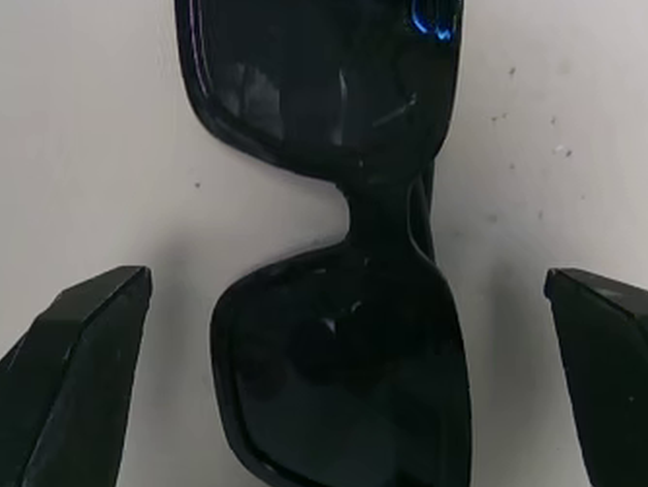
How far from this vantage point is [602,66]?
0.526 ft

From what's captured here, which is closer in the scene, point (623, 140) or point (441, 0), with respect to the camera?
point (441, 0)

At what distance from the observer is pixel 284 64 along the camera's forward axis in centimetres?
13.0

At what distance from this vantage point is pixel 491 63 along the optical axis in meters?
0.157

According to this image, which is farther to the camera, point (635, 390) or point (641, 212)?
point (641, 212)

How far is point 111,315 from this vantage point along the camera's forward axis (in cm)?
10.5

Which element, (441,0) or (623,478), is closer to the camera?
(623,478)

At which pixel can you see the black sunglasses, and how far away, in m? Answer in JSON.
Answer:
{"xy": [336, 330], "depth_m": 0.142}

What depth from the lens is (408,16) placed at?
0.126 m

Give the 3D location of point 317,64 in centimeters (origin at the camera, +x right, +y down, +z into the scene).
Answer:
(-0.1, -3.0, 12.9)

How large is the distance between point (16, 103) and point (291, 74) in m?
0.058

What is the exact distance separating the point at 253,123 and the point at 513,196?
0.063 metres

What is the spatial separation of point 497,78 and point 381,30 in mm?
41

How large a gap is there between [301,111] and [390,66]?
17 millimetres

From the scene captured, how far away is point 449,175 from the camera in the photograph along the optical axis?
163 millimetres

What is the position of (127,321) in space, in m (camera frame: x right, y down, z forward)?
(-0.029, 0.011, 0.112)

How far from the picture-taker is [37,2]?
0.142m

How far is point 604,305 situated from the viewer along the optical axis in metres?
0.109
